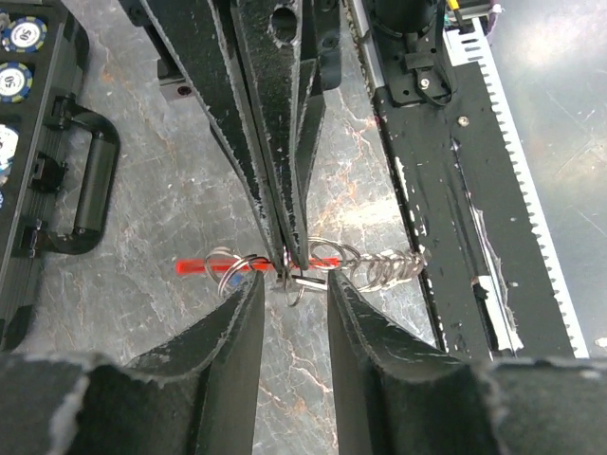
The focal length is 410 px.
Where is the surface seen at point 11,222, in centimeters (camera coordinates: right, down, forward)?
(-24.5, -0.4, 33.9)

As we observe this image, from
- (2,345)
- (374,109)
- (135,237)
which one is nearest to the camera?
(2,345)

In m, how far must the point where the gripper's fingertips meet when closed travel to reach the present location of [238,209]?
0.264

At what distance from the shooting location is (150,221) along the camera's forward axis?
40.1cm

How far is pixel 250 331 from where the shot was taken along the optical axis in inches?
4.13

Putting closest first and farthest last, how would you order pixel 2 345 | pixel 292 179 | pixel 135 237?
pixel 292 179
pixel 2 345
pixel 135 237

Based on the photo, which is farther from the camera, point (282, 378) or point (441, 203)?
point (441, 203)

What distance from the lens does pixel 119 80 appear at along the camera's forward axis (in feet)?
1.404

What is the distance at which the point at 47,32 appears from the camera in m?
0.375

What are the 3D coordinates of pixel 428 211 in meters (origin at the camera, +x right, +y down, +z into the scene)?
(0.122, -0.015, 0.403)

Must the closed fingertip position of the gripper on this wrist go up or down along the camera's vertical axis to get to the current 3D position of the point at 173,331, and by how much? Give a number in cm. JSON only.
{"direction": "down", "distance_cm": 7.8}

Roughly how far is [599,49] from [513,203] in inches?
7.81

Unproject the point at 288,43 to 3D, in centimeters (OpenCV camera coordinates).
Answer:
(-0.4, -5.3, 11.9)

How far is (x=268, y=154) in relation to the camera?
13.0cm

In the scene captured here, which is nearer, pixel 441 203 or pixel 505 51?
pixel 441 203

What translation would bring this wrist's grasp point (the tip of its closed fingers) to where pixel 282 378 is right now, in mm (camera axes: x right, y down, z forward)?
(-16, 120, 226)

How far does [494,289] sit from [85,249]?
0.386 m

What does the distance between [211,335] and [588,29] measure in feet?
1.739

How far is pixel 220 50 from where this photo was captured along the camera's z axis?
119 mm

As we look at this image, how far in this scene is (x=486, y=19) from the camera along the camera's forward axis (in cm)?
44.1

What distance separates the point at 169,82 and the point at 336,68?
0.234ft

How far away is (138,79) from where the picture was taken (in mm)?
428

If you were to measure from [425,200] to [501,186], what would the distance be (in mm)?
76

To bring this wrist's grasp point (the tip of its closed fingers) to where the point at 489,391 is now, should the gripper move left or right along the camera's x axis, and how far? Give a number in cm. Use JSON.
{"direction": "right", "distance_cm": 1.8}

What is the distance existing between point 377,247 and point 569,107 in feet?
0.818

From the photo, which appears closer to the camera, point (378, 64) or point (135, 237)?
point (135, 237)

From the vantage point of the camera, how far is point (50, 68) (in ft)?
1.207
